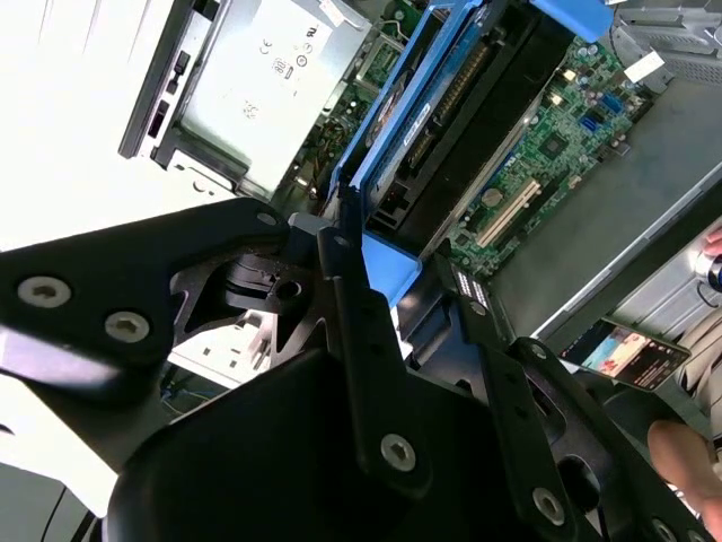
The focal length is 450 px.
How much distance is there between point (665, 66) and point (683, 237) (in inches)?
7.43

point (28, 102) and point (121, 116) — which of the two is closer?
point (121, 116)

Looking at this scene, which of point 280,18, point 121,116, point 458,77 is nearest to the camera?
point 458,77

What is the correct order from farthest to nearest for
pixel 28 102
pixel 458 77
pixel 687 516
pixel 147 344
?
pixel 28 102 > pixel 458 77 > pixel 687 516 > pixel 147 344

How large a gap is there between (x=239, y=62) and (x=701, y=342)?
0.86 m

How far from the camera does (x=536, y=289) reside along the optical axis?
0.41 metres

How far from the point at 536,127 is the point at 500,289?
16.6 cm

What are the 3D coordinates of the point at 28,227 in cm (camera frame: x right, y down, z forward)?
(-39.1, -4.9, 52.2)

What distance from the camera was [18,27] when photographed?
0.41 meters

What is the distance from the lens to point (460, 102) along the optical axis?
13.1cm

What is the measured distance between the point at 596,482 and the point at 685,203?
0.916 feet

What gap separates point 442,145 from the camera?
0.448 ft

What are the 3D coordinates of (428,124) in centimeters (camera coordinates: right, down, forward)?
(2.1, -4.3, 13.5)

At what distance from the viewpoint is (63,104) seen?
17.63 inches

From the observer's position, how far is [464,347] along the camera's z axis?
10.9 centimetres

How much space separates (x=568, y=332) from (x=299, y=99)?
10.45 inches

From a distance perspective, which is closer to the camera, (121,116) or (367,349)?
(367,349)

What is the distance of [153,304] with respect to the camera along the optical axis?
7.2cm

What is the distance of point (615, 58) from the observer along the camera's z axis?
1.284 feet

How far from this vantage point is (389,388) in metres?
0.07

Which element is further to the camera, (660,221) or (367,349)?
(660,221)

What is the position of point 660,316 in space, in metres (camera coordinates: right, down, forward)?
(0.373, 0.059, 0.547)

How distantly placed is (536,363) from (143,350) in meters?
0.09
